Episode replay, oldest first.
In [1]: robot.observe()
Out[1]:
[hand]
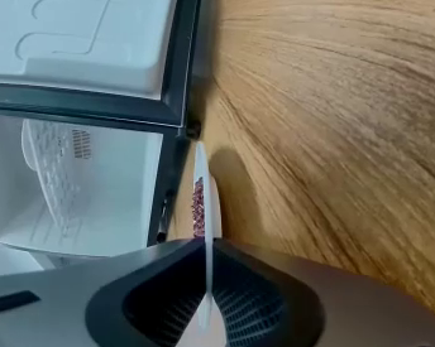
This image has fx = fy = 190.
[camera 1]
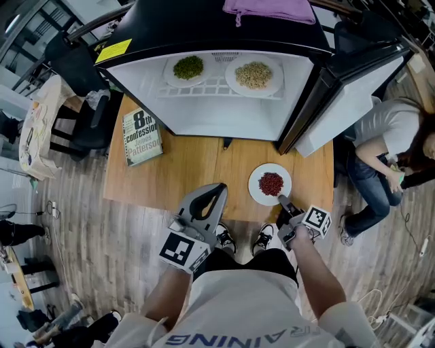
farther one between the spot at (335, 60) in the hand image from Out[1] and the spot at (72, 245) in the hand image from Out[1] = spot at (72, 245) in the hand image from Out[1]
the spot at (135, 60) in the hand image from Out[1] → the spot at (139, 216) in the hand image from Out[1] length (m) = 0.487
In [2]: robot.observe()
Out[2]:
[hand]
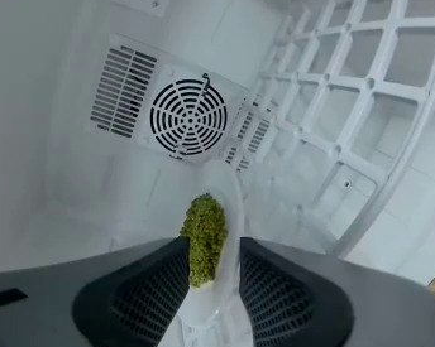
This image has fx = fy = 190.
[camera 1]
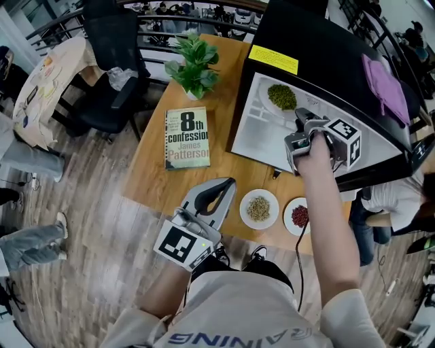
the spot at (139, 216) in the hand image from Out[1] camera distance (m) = 0.548
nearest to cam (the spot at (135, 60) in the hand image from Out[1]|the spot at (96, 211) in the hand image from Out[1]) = spot at (135, 60) in the hand image from Out[1]
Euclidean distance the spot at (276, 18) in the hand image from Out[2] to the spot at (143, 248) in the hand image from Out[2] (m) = 0.236
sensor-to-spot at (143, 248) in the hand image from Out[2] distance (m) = 0.092
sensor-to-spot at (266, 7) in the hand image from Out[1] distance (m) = 0.119
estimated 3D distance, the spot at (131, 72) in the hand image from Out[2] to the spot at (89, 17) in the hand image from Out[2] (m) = 0.066
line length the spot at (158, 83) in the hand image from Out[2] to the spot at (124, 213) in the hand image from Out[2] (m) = 0.166
